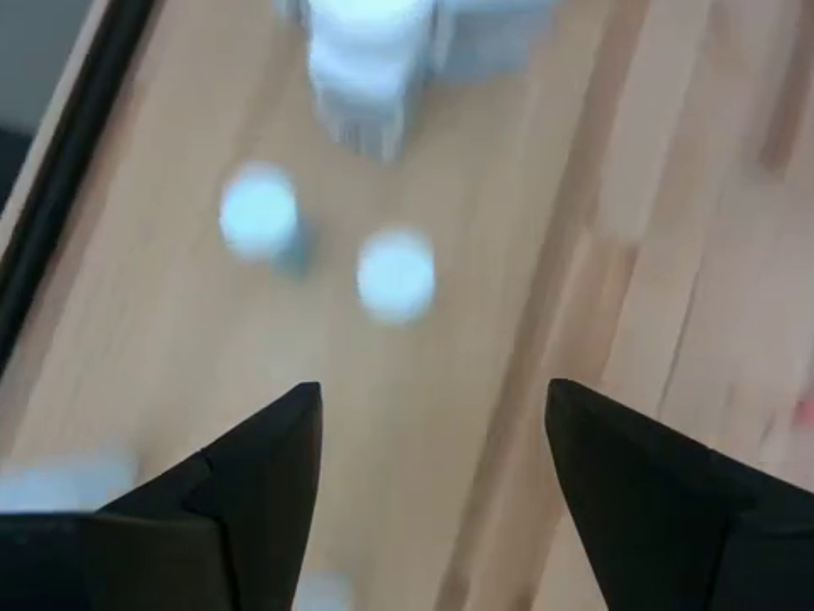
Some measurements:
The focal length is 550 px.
Distance from the end of the fingers to the white bottle at (368,33), please.
a) 3.4 inches
b) 2.4 inches
c) 1.7 inches
d) 5.0 inches
d
